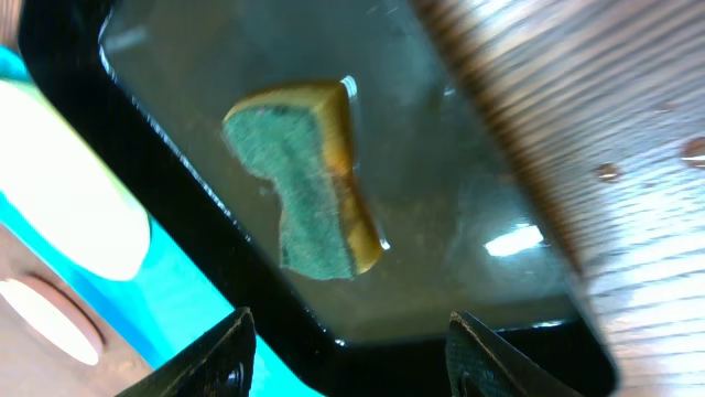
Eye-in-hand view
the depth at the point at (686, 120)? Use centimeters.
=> 11.5 centimeters
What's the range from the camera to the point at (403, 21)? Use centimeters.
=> 13.3 centimeters
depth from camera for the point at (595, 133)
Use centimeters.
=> 12.8 centimeters
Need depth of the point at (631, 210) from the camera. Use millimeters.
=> 136 millimeters
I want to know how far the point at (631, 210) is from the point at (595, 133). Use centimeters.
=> 3.5 centimeters
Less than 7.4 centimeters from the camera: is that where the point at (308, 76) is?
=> Nope
